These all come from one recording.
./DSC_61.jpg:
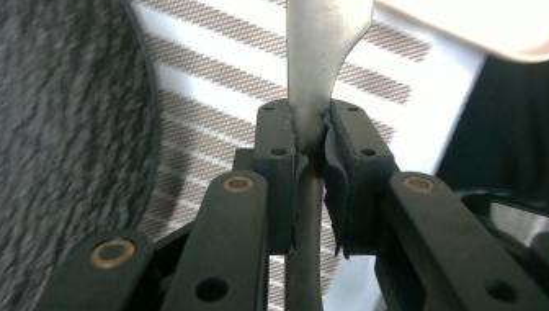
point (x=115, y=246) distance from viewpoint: 62 mm
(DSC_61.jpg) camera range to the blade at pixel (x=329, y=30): 95 mm
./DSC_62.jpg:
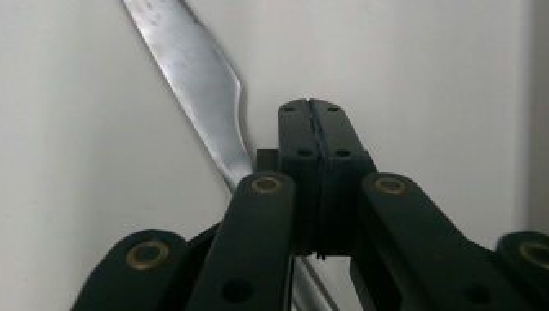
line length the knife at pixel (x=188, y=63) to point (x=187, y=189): 43 mm
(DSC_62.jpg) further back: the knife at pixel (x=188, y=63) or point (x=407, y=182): The knife at pixel (x=188, y=63)
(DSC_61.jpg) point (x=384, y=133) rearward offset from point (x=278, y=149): 98 mm
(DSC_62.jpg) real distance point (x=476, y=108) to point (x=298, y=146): 78 mm
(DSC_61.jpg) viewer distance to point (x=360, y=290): 202 mm
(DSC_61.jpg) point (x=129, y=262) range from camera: 58 mm
